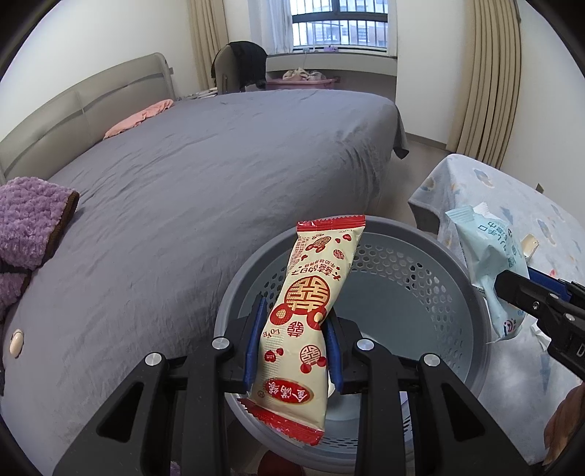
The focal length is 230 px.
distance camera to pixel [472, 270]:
11.0 centimetres
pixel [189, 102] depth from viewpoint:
135.0 centimetres
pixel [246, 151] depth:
40.9 centimetres
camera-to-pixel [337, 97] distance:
81.4 centimetres
